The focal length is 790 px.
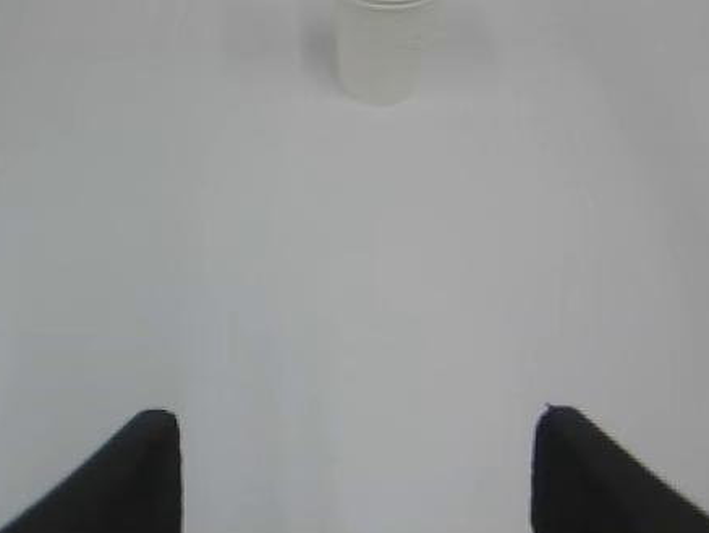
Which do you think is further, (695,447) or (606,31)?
(606,31)

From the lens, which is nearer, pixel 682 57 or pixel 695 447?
pixel 695 447

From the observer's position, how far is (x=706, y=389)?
1.315 feet

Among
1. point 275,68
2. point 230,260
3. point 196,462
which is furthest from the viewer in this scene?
point 275,68

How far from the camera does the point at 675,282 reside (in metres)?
0.44

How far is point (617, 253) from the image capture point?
0.45 m

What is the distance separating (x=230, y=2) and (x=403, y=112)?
165 mm

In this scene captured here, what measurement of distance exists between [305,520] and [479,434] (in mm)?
92

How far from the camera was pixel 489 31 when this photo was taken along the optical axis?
57.5 cm

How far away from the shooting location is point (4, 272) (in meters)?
0.42

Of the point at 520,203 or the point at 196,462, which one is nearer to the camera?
the point at 196,462

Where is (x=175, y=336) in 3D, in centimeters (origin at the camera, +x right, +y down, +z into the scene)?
(-9.0, 3.5, 40.2)

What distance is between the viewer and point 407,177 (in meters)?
0.48

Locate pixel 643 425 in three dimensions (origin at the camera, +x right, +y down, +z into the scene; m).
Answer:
(0.138, 0.076, 0.386)

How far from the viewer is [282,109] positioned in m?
0.51

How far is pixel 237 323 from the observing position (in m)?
0.41

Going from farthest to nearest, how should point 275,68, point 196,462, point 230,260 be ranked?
point 275,68 > point 230,260 > point 196,462

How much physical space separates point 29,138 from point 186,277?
0.15 metres

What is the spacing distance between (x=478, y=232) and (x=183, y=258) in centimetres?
16.7

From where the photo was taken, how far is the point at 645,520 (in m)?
0.09

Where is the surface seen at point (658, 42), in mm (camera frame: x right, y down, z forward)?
(217, -160, 576)

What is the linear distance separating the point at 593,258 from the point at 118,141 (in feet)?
0.95

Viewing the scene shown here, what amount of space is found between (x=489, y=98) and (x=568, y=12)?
4.69 inches
